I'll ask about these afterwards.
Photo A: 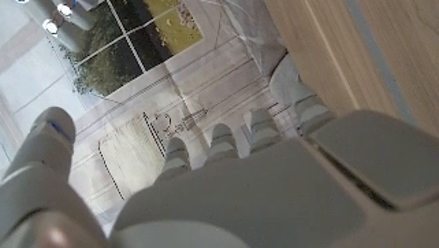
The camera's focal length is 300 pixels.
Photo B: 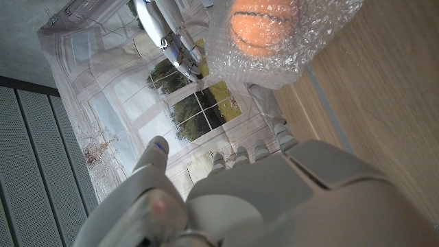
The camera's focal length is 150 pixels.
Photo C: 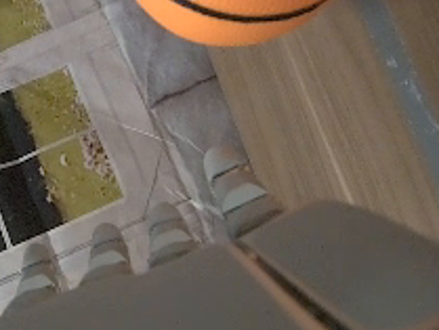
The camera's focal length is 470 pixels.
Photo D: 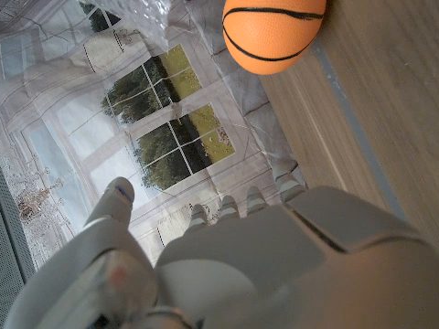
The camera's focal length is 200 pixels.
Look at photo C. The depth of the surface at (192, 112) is 0.52 meters.
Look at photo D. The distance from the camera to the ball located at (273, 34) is 0.23 meters.
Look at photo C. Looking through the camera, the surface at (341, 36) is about 0.31 meters away.
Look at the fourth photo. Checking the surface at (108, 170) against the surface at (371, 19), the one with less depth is the surface at (371, 19).
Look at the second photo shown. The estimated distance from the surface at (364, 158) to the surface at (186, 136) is 0.46 meters.
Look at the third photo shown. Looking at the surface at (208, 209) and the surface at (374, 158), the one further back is the surface at (208, 209).
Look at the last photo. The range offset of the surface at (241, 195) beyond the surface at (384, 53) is 0.30 meters.
